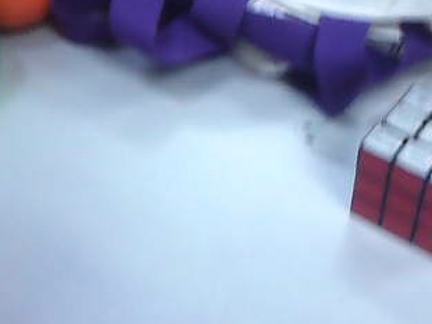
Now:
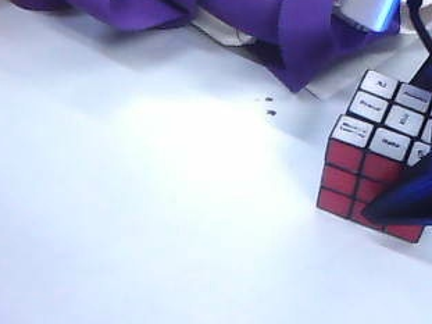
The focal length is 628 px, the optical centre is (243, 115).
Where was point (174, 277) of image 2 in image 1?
[219, 299]
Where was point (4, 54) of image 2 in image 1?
[57, 88]
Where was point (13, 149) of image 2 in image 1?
[66, 178]
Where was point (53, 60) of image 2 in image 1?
[102, 92]
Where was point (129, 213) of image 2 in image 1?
[176, 238]
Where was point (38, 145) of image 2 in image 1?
[89, 173]
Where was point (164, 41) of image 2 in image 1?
[206, 70]
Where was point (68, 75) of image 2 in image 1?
[116, 106]
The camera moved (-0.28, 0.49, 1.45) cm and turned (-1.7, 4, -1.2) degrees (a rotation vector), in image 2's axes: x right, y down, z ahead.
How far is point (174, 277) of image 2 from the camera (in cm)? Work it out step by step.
Same point in image 1: (219, 299)
Lens distortion: small
With the camera's turn undone = (219, 299) rotated by (1.7, -4, 1.2) degrees = (172, 279)
Parallax in x = 172 - 174 = -2 px, too small to triangulate
Estimated depth ≈ 31.2 cm
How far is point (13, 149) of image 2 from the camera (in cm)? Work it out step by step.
Same point in image 1: (66, 178)
Lens distortion: small
With the camera's turn undone = (66, 178) rotated by (1.7, -4, 1.2) degrees = (17, 156)
Parallax in y = 156 - 149 = 7 px, too small to triangulate
Estimated depth ≈ 35.8 cm
